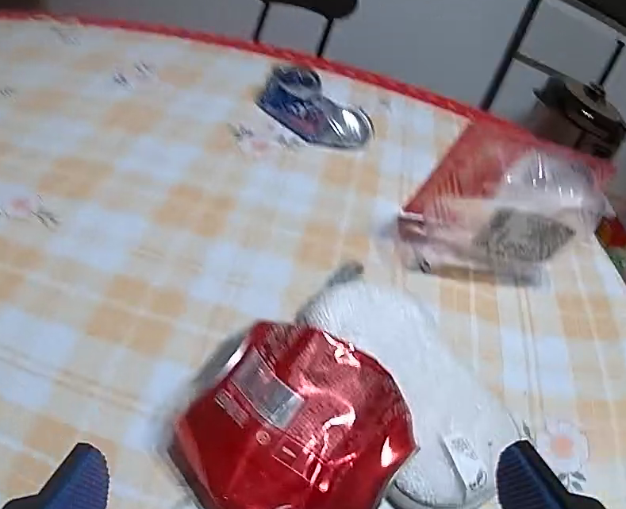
Q1. How far is point (583, 479) from where the picture was taken (inches)? Roughly is fine.
A1. 10

Q2. Which of the blue can at pixel (311, 109) and the crushed red can at pixel (296, 435) is the camera farther from?
A2. blue can

Q3. farther from camera: point (518, 215) or point (595, 54)?
A3. point (595, 54)

Q4. What is the depth separation between point (289, 481) and point (512, 94), the farther of the two (inches)? Roughly is fine.
A4. 49

Q5. How far away does point (270, 179) sit from the point where this was shot (inches)? Roughly is fine.
A5. 16

Q6. Estimate the distance between the camera and point (193, 149). Measure in inches. Roughly is fine.
A6. 16

Q7. How far from the crushed red can at pixel (296, 435) is the blue can at pixel (311, 109) (inches)? Roughly is fine.
A7. 14

